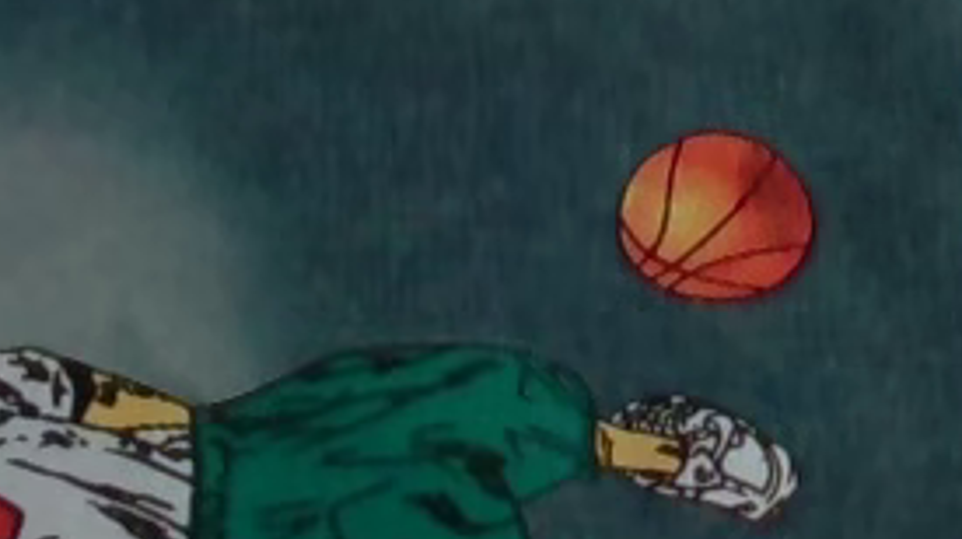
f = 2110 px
Measured across, the ball comes to 27 millimeters.
Taking depth into account, the ball at (715, 215) and the denim at (187, 127) are 75 millimeters apart.
